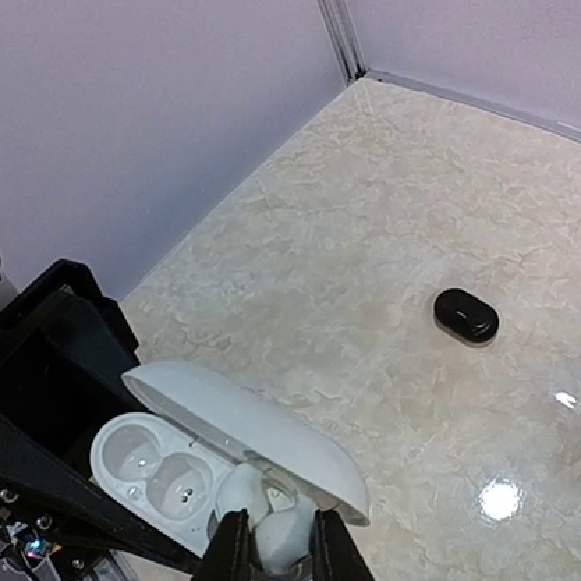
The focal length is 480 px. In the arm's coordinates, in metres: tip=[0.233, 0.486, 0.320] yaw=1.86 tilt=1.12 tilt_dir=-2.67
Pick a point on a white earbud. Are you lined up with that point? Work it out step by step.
White earbud: at (282, 535)
Where the gripper would land if lowered straight down: (279, 531)
Error right in the picture ≈ 0.001 m
Error up in the picture ≈ -0.001 m
Picture right, in the arm's axes = (cos(yaw), sin(yaw)) = (cos(1.86), sin(1.86)) = (-0.285, 0.958)
Picture up, in the arm's axes = (-sin(yaw), cos(yaw)) = (-0.958, -0.285)
Move = error right × picture right + error up × picture up = 0.001 × (-0.285, 0.958) + (-0.001) × (-0.958, -0.285) = (0.001, 0.001) m
Target = tip + move = (0.233, 0.486) + (0.001, 0.001) = (0.234, 0.487) m
Length of the move = √(0.001² + 0.001²) = 0.001 m
Lined up (within 0.02 m)? 0.001 < 0.02, so yes
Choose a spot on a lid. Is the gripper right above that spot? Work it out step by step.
Lid: at (251, 428)
Where the gripper would land if lowered straight down: (279, 531)
Error right in the picture ≈ -0.002 m
Error up in the picture ≈ 0.020 m
Picture right, in the arm's axes = (cos(yaw), sin(yaw)) = (cos(1.86), sin(1.86)) = (-0.285, 0.958)
Picture up, in the arm's axes = (-sin(yaw), cos(yaw)) = (-0.958, -0.285)
Move = error right × picture right + error up × picture up = -0.002 × (-0.285, 0.958) + 0.020 × (-0.958, -0.285) = (-0.019, -0.008) m
Target = tip + move = (0.233, 0.486) + (-0.019, -0.008) = (0.214, 0.478) m
Length of the move = √((-0.019)² + (-0.008)²) = 0.021 m
Lined up (within 0.02 m)? 0.021 ≥ 0.02, so no
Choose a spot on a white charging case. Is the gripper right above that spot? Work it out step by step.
White charging case: at (165, 463)
Where the gripper would land if lowered straight down: (279, 531)
Error right in the picture ≈ -0.027 m
Error up in the picture ≈ 0.017 m
Picture right, in the arm's axes = (cos(yaw), sin(yaw)) = (cos(1.86), sin(1.86)) = (-0.285, 0.958)
Picture up, in the arm's axes = (-sin(yaw), cos(yaw)) = (-0.958, -0.285)
Move = error right × picture right + error up × picture up = -0.027 × (-0.285, 0.958) + 0.017 × (-0.958, -0.285) = (-0.009, -0.031) m
Target = tip + move = (0.233, 0.486) + (-0.009, -0.031) = (0.224, 0.455) m
Length of the move = √((-0.009)² + (-0.031)²) = 0.032 m
Lined up (within 0.02 m)? 0.032 ≥ 0.02, so no
